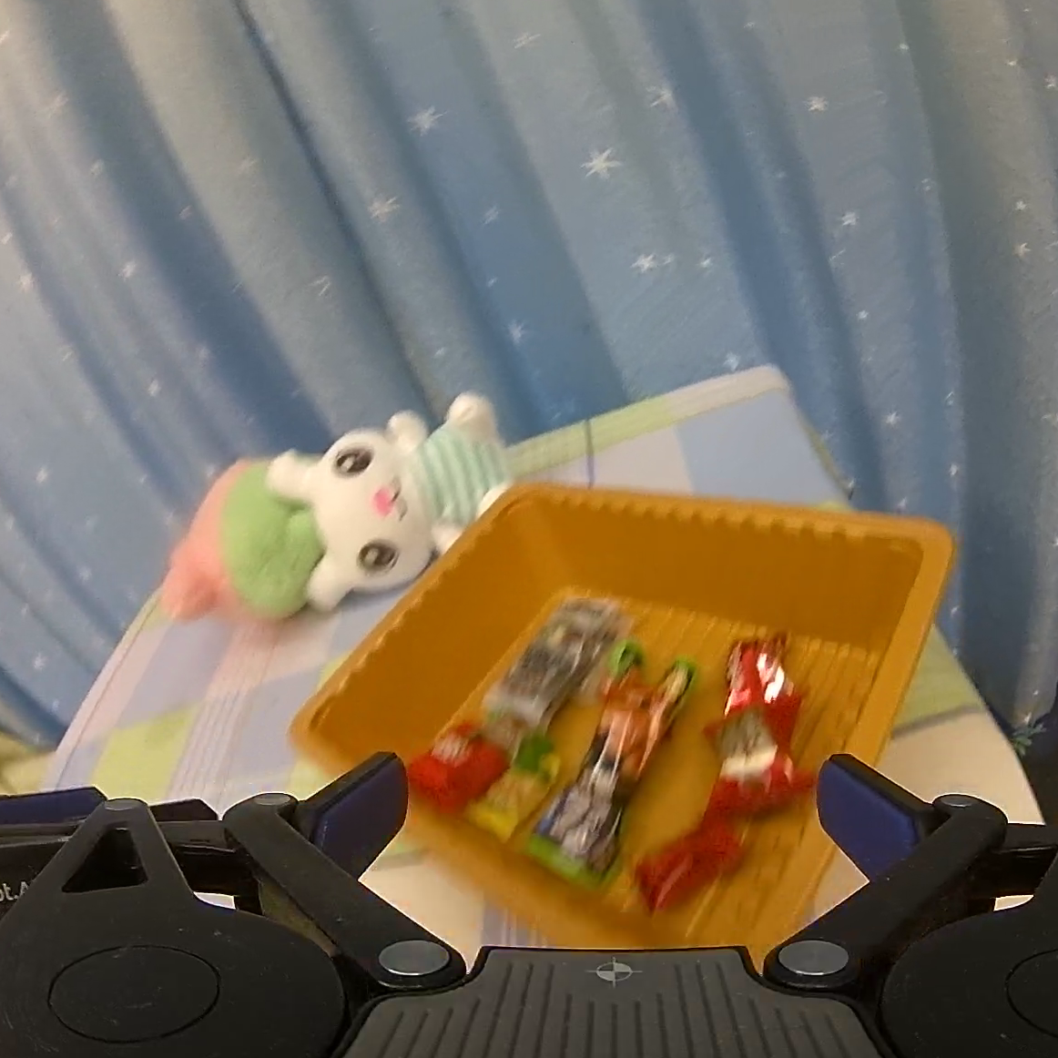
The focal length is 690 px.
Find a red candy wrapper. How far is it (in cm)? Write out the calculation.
Position in the image: (465, 763)
Edge pixels: (433, 744), (482, 793)
Apparent span = sqrt((482 - 433)^2 + (793 - 744)^2) = 69 px
True span ≈ 3.4 cm
Distance from the camera = focal length * true span / apparent span = 690 * 3.4 / 69 = 34.0 cm
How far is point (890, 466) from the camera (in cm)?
77.8
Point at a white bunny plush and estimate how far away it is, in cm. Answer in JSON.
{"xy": [389, 500], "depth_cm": 48.0}
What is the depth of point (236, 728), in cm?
46.8
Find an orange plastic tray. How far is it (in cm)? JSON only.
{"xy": [703, 574], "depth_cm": 35.7}
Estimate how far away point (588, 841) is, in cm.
28.3
